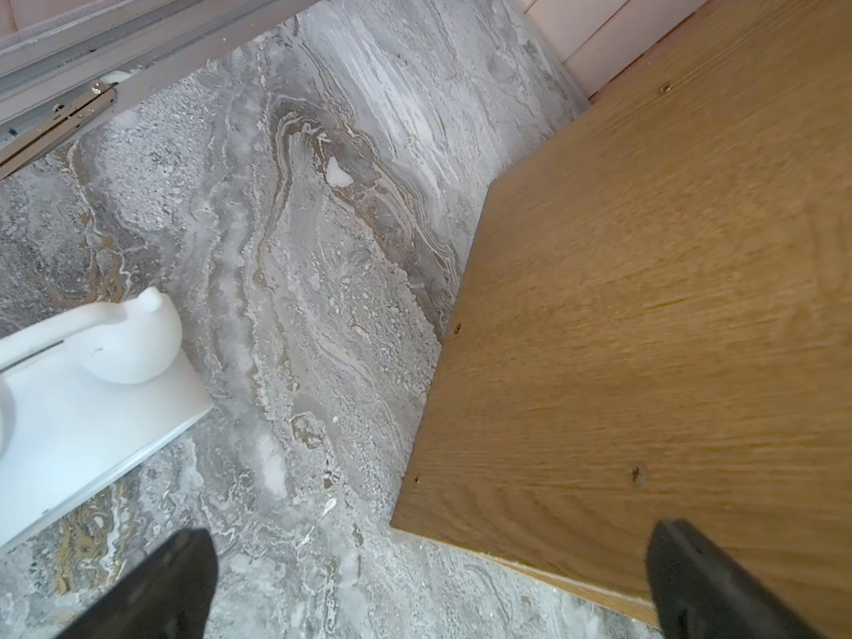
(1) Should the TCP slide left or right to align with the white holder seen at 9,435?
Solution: left
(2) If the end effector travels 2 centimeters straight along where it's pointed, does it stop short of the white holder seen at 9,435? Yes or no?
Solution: yes
